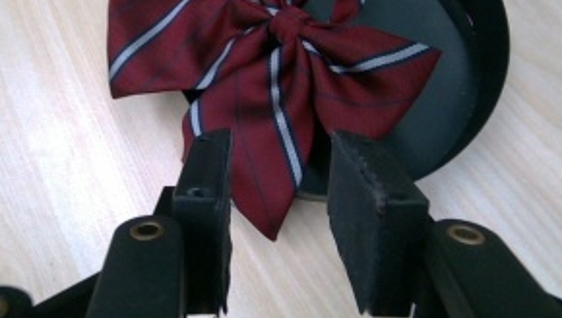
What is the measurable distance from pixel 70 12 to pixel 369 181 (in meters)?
0.23

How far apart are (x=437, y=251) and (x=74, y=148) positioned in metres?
0.21

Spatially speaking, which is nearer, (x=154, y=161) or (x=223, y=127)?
(x=223, y=127)

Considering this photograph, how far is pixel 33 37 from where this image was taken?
0.23 meters

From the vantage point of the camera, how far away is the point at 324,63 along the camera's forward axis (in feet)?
0.62

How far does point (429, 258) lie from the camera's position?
0.237ft

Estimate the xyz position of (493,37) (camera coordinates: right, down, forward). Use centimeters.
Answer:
(10.3, -5.9, 21.2)

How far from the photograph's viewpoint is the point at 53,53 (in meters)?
0.23

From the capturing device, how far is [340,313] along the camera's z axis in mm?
204

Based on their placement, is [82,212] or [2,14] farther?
[2,14]

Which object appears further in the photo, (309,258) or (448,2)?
(448,2)

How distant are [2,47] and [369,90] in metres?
0.21

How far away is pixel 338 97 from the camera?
18.7cm

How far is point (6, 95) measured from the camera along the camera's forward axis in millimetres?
228

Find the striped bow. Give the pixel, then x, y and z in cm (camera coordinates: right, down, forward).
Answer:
(270,82), at (-0.5, -3.5, 19.2)

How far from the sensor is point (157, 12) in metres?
0.20

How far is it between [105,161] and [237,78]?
8.8 cm

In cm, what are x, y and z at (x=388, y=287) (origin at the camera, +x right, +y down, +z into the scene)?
(1.9, 2.3, 7.8)
